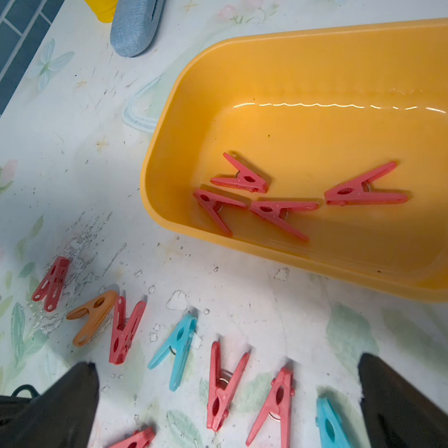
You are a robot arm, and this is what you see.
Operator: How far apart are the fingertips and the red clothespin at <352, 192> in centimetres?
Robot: around 17.1 cm
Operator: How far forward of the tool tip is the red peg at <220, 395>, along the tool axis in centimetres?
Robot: around 6.5 cm
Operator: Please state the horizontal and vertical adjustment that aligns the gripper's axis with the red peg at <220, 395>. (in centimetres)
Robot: 0.1 cm to the left, 11.8 cm down
